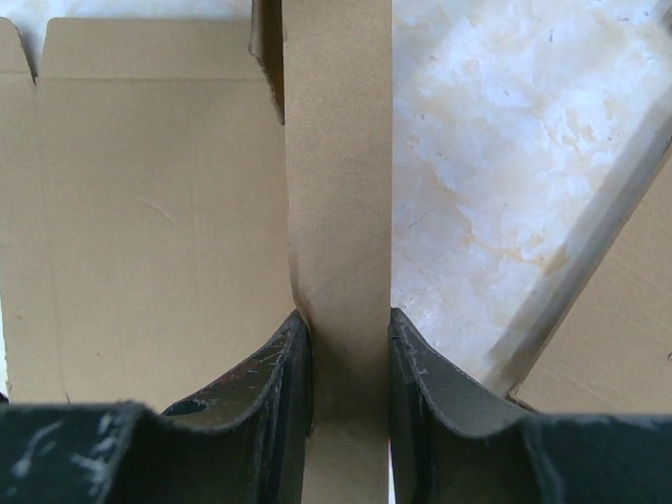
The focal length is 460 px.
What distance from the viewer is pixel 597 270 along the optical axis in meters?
0.227

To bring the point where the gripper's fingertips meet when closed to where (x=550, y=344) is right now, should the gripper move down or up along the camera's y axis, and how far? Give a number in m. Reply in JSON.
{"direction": "down", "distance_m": 0.027}

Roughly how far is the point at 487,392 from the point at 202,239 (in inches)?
8.01

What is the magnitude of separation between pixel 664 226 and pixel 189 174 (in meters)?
0.251

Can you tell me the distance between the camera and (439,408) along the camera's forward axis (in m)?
0.071

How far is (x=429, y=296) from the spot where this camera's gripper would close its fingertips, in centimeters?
12.2

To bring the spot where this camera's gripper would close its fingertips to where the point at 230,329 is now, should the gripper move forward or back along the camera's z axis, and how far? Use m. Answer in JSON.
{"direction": "forward", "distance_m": 0.110}

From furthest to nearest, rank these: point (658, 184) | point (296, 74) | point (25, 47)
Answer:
point (25, 47) → point (658, 184) → point (296, 74)

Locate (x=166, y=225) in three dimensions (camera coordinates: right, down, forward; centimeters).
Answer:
(-9.2, -1.5, 25.2)

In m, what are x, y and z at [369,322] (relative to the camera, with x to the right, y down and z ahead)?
(0.009, 0.020, 0.125)

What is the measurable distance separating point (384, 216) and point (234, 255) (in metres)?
0.150

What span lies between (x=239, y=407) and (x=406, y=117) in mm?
209

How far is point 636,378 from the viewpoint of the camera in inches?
9.01

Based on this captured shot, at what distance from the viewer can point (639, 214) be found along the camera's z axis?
0.734 ft

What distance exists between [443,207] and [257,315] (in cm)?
12.1

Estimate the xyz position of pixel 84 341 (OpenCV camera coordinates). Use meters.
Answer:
(-0.140, 0.050, 0.259)

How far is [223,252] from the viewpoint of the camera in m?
0.254

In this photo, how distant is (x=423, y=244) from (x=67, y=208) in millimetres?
195

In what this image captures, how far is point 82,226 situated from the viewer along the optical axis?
25.2 cm

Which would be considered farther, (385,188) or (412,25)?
(412,25)

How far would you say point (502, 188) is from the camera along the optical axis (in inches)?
9.98

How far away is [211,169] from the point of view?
0.817 ft

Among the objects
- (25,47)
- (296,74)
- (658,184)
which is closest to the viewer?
(296,74)

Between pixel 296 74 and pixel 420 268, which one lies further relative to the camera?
pixel 420 268

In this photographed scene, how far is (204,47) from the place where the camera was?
0.243m

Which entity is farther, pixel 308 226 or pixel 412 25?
pixel 412 25

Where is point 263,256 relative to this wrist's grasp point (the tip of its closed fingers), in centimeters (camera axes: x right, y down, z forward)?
(-4.5, -1.9, 10.6)
